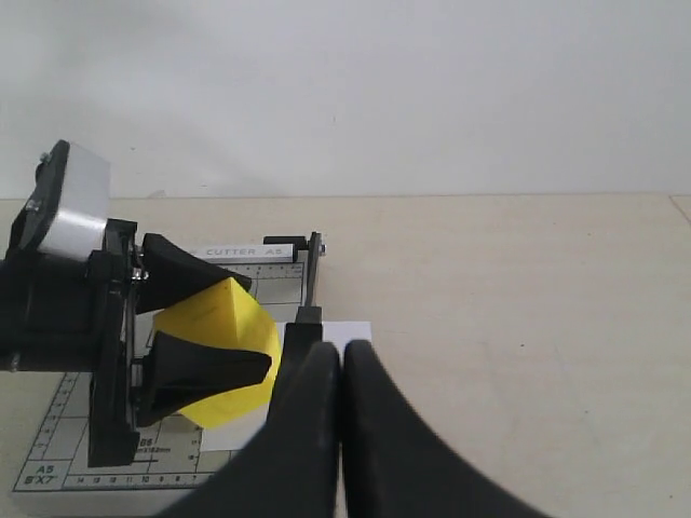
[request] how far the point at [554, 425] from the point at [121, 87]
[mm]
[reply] 503 mm
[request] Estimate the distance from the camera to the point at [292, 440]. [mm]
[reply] 78 mm
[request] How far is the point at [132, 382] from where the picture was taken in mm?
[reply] 259 mm
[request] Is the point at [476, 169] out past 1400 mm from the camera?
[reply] no
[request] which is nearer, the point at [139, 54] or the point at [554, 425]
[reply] the point at [554, 425]
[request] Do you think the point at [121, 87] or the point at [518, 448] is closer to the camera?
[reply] the point at [518, 448]
